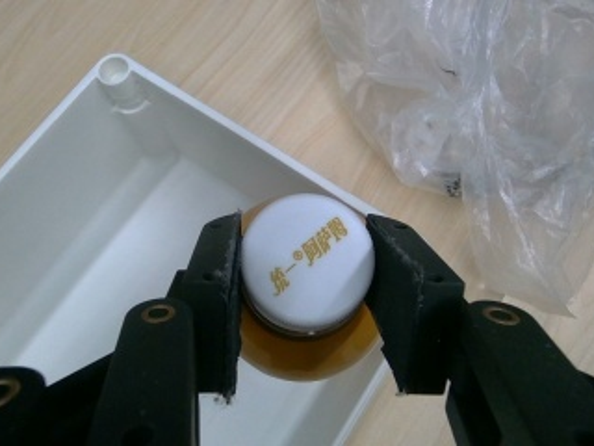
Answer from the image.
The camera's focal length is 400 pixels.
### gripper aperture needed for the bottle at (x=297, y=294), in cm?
2.7 cm.

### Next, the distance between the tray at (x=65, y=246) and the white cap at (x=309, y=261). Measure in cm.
21.9 cm.

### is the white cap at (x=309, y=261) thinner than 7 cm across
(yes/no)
Yes.

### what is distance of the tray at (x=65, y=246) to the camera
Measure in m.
0.257 m.

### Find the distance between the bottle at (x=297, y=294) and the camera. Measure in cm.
8.7 cm.

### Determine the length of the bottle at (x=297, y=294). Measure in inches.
1.8 in.

